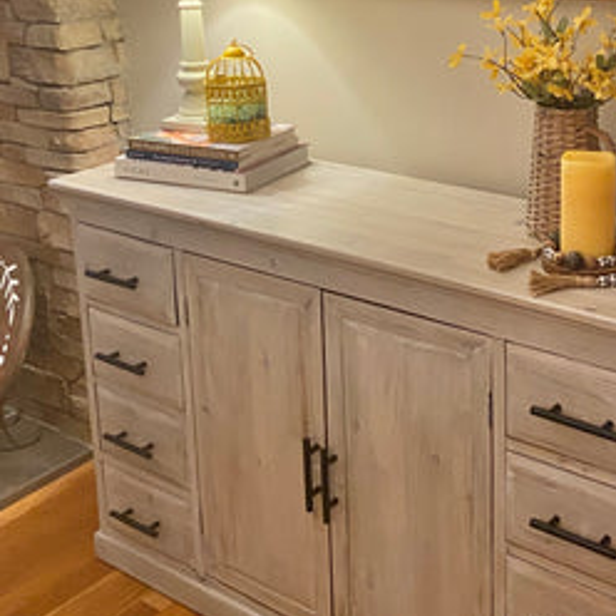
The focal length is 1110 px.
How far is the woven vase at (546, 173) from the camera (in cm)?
181.6
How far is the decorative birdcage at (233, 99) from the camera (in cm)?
219.9
